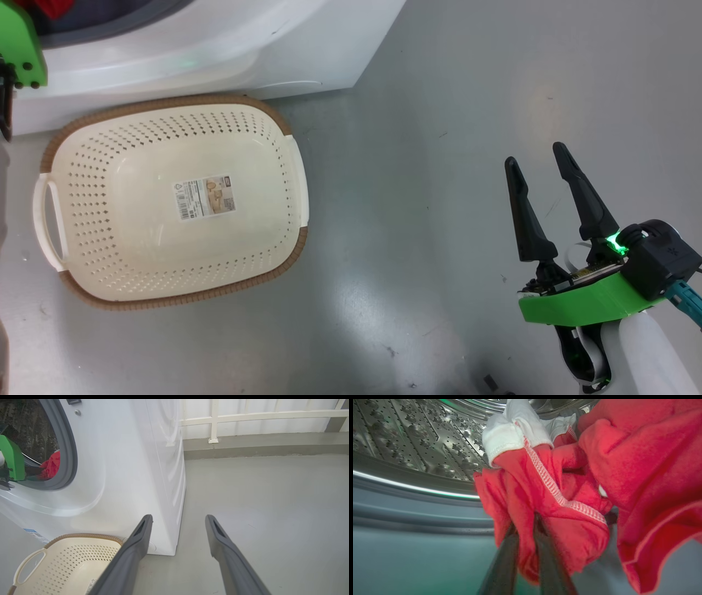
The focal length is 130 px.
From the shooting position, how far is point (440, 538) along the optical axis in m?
0.107

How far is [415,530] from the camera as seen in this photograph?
101 millimetres

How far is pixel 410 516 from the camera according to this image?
103 mm

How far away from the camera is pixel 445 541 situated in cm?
10.7

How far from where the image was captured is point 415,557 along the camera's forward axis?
0.301 feet

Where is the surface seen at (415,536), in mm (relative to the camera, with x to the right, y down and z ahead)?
(-87, 33, 99)

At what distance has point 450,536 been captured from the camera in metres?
0.111

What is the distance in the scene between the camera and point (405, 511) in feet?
0.335

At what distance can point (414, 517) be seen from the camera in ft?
0.341

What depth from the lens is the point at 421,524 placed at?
105mm
